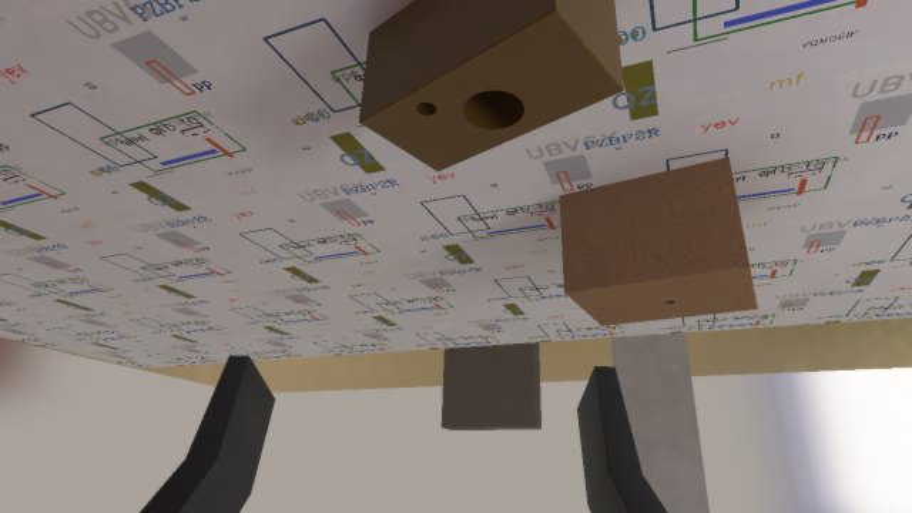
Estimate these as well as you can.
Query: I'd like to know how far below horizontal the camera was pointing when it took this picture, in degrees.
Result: 23
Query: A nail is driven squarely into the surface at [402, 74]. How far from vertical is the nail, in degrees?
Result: 90
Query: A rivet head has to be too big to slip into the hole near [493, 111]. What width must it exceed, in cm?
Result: 2.2
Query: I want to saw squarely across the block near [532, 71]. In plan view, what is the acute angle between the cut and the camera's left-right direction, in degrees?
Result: 49
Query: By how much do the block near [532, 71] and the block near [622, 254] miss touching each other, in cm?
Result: 11.9
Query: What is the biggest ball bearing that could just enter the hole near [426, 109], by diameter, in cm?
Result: 0.7
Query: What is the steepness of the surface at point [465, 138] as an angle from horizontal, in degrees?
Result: 0
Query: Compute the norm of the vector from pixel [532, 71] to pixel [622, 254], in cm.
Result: 15.8
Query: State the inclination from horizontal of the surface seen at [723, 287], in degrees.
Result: 0
